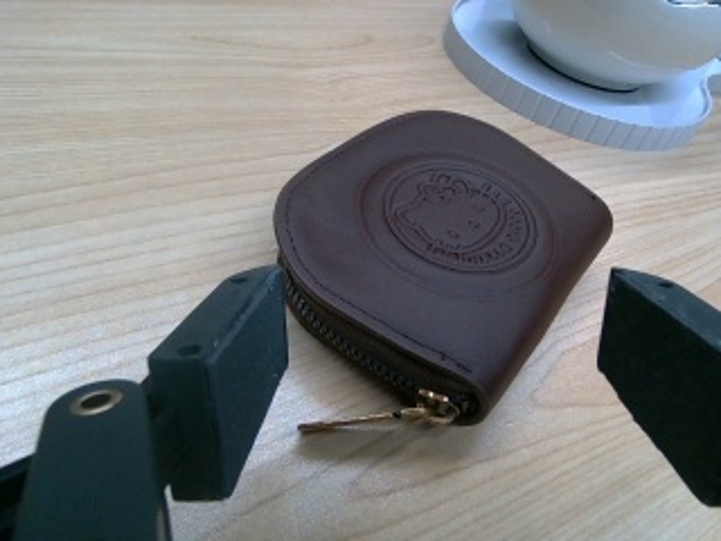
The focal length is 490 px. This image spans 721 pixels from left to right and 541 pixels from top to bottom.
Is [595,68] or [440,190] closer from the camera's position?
[440,190]

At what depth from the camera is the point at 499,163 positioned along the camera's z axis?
172 mm

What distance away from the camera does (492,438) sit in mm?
134

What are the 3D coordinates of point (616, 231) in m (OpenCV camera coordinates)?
(0.111, -0.017, 0.204)

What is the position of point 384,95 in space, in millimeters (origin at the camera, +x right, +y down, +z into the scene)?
(12, -87, 243)

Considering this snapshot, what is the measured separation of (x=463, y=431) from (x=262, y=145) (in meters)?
0.134

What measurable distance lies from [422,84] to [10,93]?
0.589 feet

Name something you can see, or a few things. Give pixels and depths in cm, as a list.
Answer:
- brown zipped coin pouch (442,242): 14.3 cm

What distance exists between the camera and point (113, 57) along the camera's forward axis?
0.222m

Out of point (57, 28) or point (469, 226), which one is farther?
point (57, 28)

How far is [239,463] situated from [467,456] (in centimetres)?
7.3

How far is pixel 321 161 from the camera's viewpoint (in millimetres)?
157

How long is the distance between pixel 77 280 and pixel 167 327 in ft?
0.100

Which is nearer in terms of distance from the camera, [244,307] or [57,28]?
[244,307]

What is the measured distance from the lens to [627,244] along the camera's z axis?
0.653ft

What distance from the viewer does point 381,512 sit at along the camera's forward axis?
11.7 cm

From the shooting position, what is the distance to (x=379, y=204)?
0.149 meters

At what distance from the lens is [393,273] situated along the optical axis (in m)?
0.133
